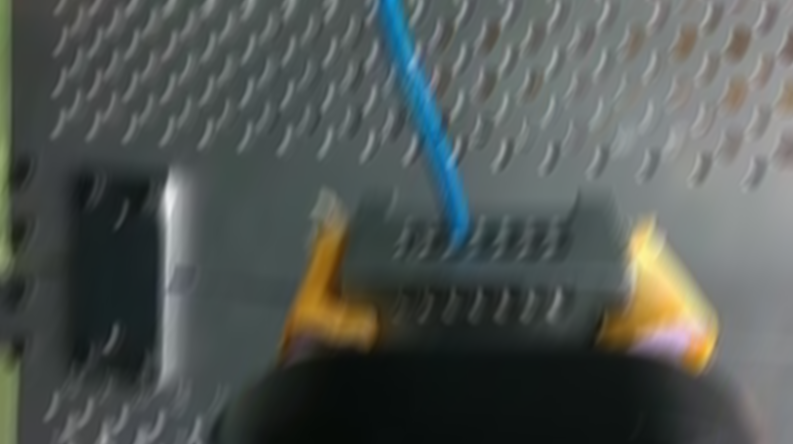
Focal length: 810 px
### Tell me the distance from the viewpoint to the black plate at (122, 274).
about 38.6 cm

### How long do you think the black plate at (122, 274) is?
about 9.7 cm

